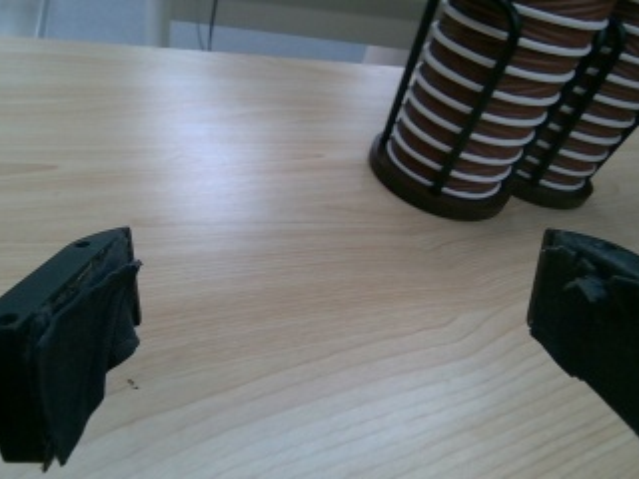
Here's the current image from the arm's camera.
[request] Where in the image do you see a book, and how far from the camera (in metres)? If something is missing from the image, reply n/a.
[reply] n/a
[request] please estimate depth for the stack bases at (476, 128)
Measure in metres. No need to be exact. If something is missing from the image, reply n/a.
[reply] 0.27 metres.
[request] Say how far the spot at pixel (104, 170) is from the spot at pixel (238, 420). Measure in metres. No need to be exact.
[reply] Looks like 0.17 metres.
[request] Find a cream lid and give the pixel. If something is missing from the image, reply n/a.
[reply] n/a
[request] Is the spot at pixel (474, 202) or is the spot at pixel (604, 278) the farther one from the camera?
[reply] The spot at pixel (474, 202) is further.
